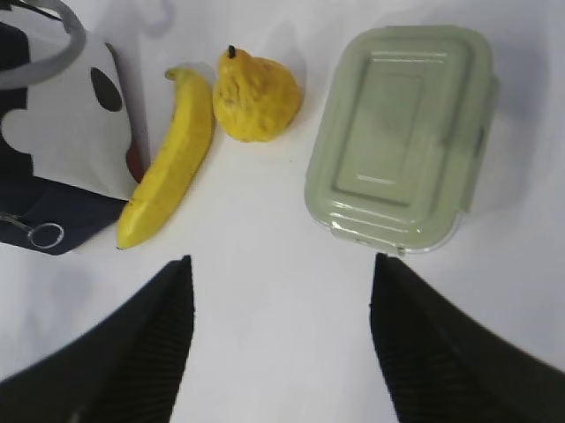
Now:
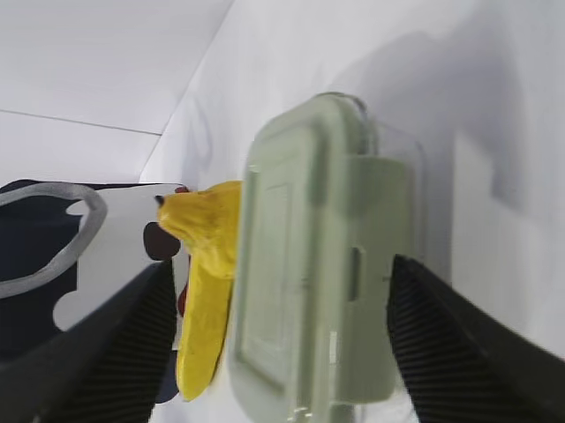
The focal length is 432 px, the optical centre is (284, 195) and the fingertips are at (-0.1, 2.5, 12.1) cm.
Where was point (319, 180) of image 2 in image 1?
[465, 82]
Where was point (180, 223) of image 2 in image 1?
[244, 79]
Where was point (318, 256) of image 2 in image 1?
[457, 129]
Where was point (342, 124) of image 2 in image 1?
[489, 52]
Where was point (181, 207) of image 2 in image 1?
[251, 65]
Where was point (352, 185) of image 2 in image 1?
[489, 91]
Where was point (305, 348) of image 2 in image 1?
[439, 181]
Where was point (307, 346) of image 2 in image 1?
[440, 180]
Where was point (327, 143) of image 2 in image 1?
[472, 59]
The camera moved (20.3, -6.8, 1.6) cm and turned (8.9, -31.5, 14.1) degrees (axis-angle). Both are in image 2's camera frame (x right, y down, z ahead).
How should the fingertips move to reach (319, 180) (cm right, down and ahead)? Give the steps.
Same point in image 1: (465, 82)
Lens distortion: small
Corrected for the turn = (465, 82) rotated by (-8.9, 31.5, -14.1) degrees = (804, 17)
Shift in x = 804 - 319 = 485 px
Pixels from centre = 804 - 284 = 520 px
Depth = (focal length * move right - pixels from centre * move ahead) / shift = (432 * 20.3 - 520 * 1.6) / 485 = (8769.6 - 832) / 485 = 7937.6 / 485 = 16.4 cm
Right of the camera = (x - centre x) * depth / focal length = (319 - 284) * 16.4 / 432 = 1.3 cm
Down from the camera = (y - centre y) * depth / focal length = (180 - 195) * 16.4 / 432 = -0.6 cm
Offset = (right, down, depth) - fingertips = (1.3, -0.6, 16.4) - (-0.1, 2.5, 12.1) = (1.4, -3.1, 4.3) cm
Would closing now pinch that exact spot? no
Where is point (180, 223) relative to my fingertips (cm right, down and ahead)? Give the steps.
Same point in image 1: (244, 79)
Lens distortion: small
Corrected for the turn = (244, 79) rotated by (-8.9, 31.5, -14.1) degrees = (470, 125)
Shift in x = 470 - 180 = 290 px
Pixels from centre = 470 - 284 = 186 px
Depth = (focal length * move right - pixels from centre * move ahead) / shift = (432 * 20.3 - 186 * 1.6) / 290 = (8769.6 - 297.6) / 290 = 8472 / 290 = 29.2 cm
Right of the camera = (x - centre x) * depth / focal length = (180 - 284) * 29.2 / 432 = -7.0 cm
Down from the camera = (y - centre y) * depth / focal length = (223 - 195) * 29.2 / 432 = 1.9 cm
Offset = (right, down, depth) - fingertips = (-7.0, 1.9, 29.2) - (-0.1, 2.5, 12.1) = (-6.9, -0.6, 17.1) cm
Would closing now pinch that exact spot? no
